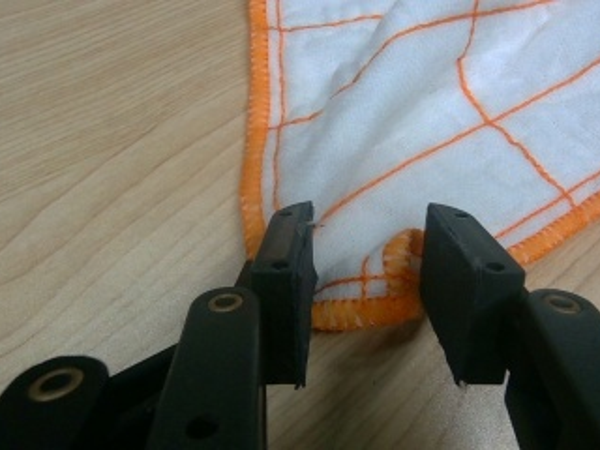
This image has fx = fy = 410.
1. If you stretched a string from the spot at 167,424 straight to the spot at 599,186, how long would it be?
Roughly 5.3 in
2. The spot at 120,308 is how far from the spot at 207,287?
Roughly 0.9 in
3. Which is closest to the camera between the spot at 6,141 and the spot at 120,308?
The spot at 120,308
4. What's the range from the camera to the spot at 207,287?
Roughly 4.5 in
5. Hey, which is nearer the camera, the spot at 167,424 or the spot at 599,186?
The spot at 167,424
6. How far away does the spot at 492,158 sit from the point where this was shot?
Roughly 4.4 in
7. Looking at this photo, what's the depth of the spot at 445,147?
Roughly 4.5 in
